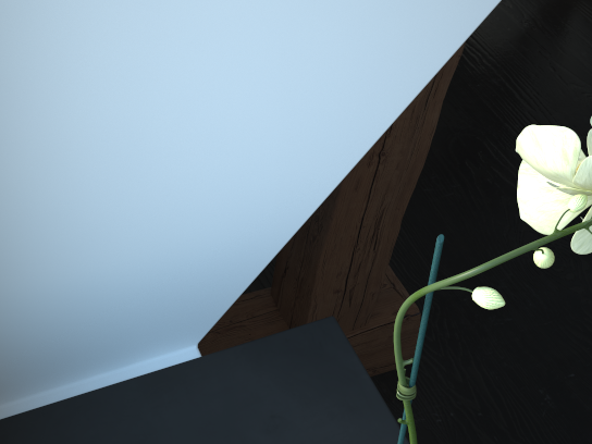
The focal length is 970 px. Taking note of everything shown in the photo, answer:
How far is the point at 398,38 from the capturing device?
2.15 ft

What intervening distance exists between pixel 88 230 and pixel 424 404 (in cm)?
136

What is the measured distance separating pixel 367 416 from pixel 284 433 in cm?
7

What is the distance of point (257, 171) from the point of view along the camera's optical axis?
69 centimetres

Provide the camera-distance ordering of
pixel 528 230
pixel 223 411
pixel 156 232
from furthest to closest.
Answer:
pixel 528 230
pixel 223 411
pixel 156 232

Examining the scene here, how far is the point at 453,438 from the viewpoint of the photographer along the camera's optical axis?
186 cm

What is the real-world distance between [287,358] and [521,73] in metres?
2.15

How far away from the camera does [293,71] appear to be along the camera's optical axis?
25.1 inches

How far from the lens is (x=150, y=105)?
609 mm

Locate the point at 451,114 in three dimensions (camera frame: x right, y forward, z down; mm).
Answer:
(420, 2600, -291)

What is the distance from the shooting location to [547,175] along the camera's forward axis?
301 millimetres

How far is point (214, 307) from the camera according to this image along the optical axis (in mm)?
765

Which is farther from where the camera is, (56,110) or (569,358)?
(569,358)

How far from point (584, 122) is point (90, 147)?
2.20 metres

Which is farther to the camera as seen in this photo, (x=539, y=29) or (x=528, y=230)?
(x=539, y=29)

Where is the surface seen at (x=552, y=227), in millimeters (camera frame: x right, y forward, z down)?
(86, 323, 2)

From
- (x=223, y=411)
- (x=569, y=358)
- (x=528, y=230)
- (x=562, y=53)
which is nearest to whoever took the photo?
(x=223, y=411)

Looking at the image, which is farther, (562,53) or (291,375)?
(562,53)

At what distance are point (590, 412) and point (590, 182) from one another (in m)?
1.74

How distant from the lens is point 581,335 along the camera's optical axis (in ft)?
6.74

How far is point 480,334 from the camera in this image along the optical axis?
205 cm

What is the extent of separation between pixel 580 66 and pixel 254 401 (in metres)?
2.30

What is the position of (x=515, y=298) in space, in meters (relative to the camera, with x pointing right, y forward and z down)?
(0.48, 2.12, 0.17)
